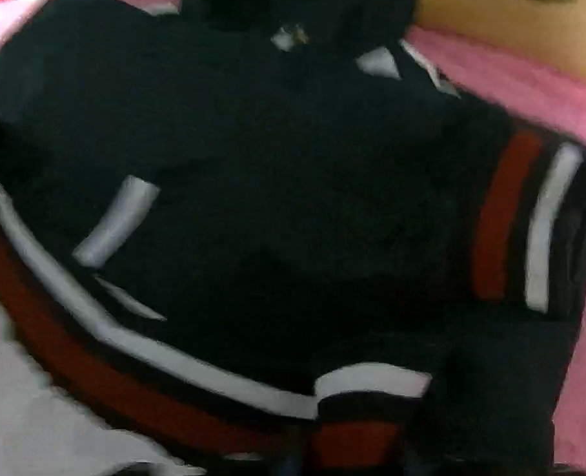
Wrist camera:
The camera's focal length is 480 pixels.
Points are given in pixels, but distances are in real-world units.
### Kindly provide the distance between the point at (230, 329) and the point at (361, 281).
Around 2.2 inches, point to point.

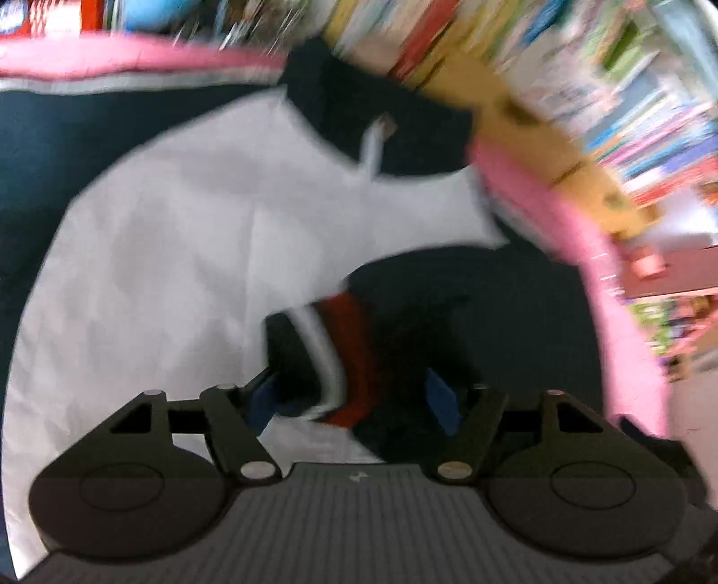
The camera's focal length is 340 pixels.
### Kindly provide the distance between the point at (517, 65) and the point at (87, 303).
Around 16.4 inches, point to point.

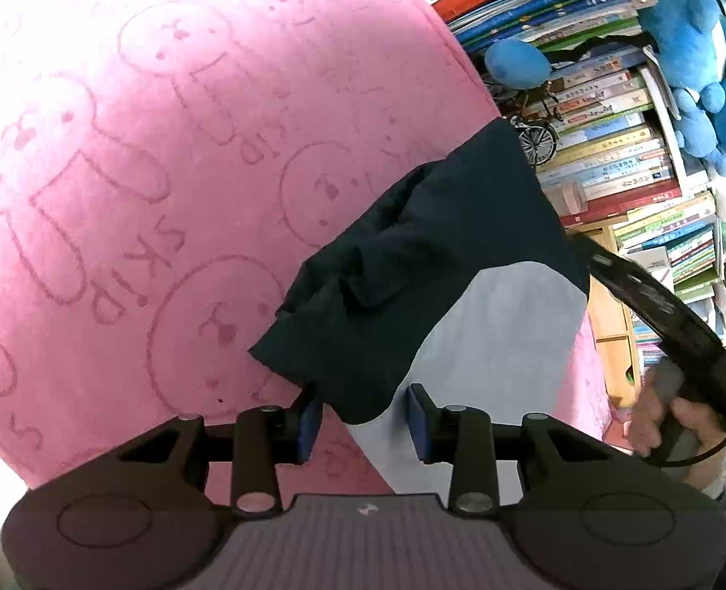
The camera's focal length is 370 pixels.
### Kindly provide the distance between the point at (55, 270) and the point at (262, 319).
Around 4.1 inches, point to point.

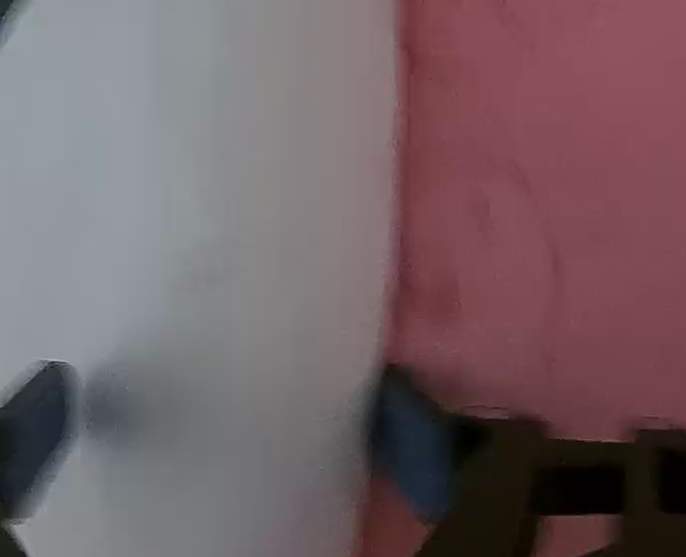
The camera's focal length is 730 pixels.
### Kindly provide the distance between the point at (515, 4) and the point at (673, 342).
Around 4.4 inches, point to point.

